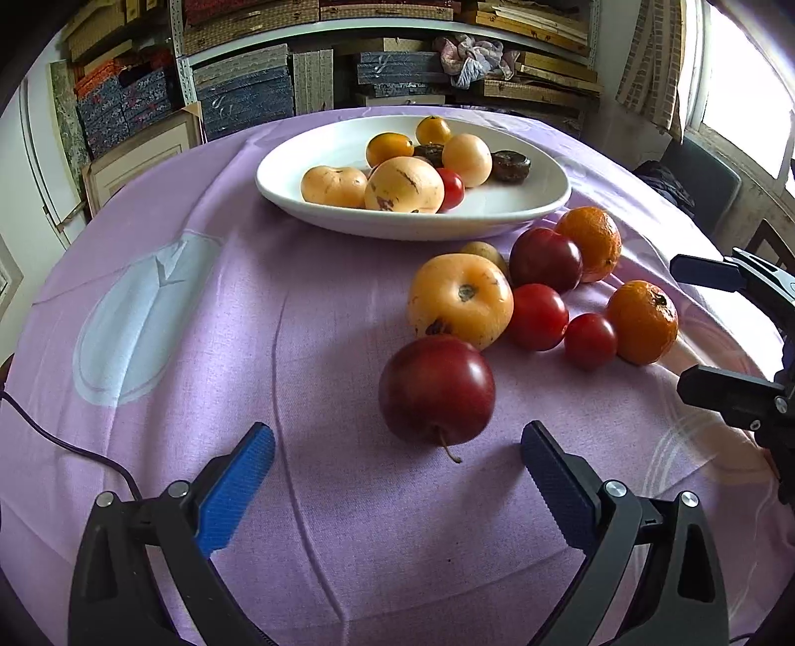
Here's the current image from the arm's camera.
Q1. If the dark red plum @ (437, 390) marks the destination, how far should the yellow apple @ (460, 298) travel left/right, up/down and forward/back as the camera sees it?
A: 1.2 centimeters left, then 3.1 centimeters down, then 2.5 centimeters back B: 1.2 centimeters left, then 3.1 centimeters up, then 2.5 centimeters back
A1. A: 1.2 centimeters left, then 3.1 centimeters down, then 2.5 centimeters back

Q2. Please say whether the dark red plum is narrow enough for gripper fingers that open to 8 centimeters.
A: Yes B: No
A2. A: Yes

